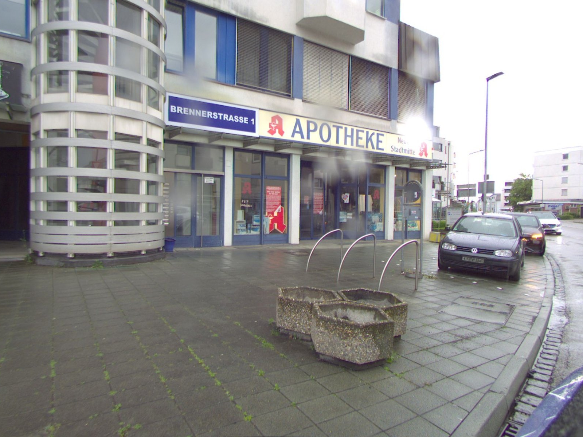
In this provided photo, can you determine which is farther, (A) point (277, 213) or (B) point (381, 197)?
(B) point (381, 197)

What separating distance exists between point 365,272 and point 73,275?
578 cm

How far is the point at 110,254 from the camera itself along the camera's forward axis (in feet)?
24.1

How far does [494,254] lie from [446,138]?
212ft

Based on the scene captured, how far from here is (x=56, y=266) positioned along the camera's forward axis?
22.4ft

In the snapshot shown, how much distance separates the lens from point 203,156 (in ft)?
40.4

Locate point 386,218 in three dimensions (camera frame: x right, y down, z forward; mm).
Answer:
(3977, -10, 15455)

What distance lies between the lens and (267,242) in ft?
39.9

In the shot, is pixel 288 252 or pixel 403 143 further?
pixel 403 143

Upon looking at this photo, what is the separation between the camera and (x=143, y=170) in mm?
7793

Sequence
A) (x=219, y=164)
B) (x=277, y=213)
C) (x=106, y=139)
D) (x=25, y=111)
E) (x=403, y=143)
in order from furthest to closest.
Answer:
(x=403, y=143)
(x=277, y=213)
(x=219, y=164)
(x=25, y=111)
(x=106, y=139)

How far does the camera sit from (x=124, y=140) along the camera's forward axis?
8.41 meters

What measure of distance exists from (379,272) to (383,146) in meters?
7.99

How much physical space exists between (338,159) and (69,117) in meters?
9.79

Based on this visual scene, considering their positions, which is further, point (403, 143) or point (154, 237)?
point (403, 143)

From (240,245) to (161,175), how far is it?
3.19 metres

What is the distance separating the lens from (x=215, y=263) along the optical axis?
8246 mm

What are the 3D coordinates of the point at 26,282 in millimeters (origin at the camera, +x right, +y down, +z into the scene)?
(-4330, 1000, 5676)

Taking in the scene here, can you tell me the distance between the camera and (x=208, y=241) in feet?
35.9

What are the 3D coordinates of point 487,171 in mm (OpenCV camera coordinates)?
(10110, -2339, 19344)

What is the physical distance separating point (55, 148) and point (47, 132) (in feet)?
1.37

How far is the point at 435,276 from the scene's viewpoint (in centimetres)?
806

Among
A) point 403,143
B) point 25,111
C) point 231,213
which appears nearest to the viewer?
point 25,111
